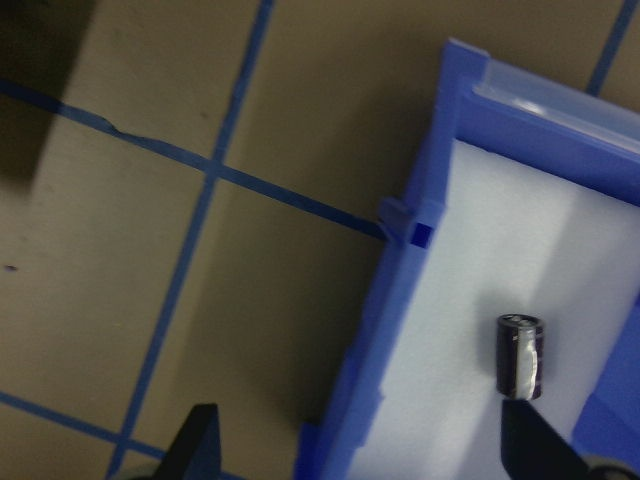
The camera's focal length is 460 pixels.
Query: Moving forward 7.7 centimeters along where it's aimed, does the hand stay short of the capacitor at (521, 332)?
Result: Yes
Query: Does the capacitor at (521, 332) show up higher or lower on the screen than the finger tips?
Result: Higher
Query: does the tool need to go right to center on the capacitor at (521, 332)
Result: Yes
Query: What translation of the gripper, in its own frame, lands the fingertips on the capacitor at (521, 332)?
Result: 12.9 centimeters right; 2.3 centimeters down; 16.7 centimeters forward
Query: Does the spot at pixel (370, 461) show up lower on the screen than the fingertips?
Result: Yes
